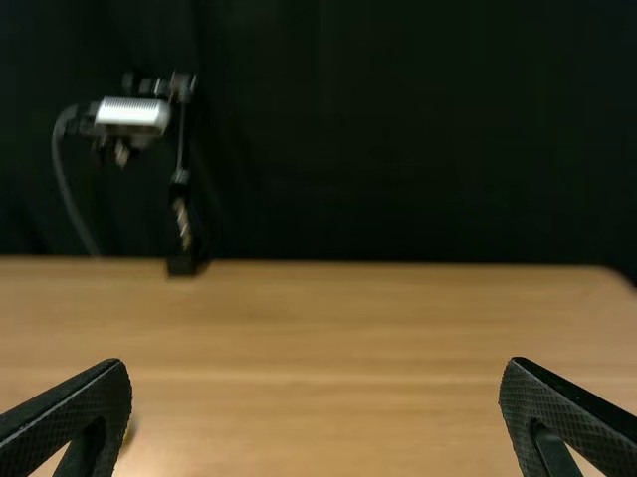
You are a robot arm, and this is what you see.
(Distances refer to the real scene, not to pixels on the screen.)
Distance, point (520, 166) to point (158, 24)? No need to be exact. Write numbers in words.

six hundred twenty-eight millimetres

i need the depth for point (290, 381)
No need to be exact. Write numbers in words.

four hundred forty-nine millimetres

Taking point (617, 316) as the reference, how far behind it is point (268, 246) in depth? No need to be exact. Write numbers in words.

two hundred thirty-two millimetres

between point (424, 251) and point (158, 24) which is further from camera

point (424, 251)

